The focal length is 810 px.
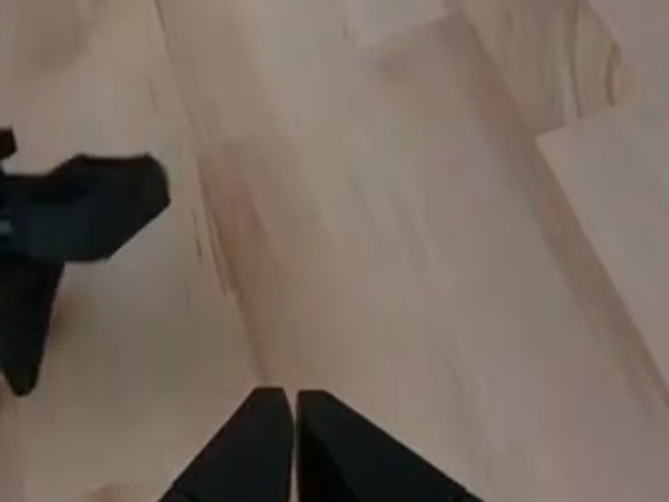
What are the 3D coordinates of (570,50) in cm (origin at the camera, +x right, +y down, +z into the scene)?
(9.8, -8.4, 36.1)

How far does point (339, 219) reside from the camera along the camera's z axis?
1.157 feet

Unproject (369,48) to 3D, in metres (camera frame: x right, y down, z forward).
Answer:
(0.015, -0.095, 0.390)

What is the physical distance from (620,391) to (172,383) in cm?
17.4

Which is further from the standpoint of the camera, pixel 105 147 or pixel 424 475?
pixel 105 147

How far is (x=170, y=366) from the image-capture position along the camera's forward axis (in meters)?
0.34

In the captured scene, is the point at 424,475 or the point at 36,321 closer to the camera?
the point at 424,475

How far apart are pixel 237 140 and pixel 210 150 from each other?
0.047ft

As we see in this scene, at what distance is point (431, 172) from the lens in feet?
1.15

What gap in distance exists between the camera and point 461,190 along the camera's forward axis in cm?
34.4

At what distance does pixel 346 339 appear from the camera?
0.33 meters

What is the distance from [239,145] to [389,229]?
0.09 metres

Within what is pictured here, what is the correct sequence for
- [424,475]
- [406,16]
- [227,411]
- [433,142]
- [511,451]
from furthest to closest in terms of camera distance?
[406,16] > [433,142] > [227,411] > [511,451] > [424,475]

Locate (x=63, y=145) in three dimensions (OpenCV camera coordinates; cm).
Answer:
(-14.5, -5.6, 41.7)

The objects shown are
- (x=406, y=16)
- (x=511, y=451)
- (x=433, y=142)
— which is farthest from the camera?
(x=406, y=16)

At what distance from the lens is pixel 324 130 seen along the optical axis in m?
0.38

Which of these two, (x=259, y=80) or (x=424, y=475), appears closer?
(x=424, y=475)

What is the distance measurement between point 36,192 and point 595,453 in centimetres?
20.8

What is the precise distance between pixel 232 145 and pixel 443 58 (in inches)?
4.10

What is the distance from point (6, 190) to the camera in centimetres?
26.0

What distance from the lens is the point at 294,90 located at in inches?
15.42

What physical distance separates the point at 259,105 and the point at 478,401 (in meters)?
0.18

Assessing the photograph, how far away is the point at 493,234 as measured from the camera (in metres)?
0.33
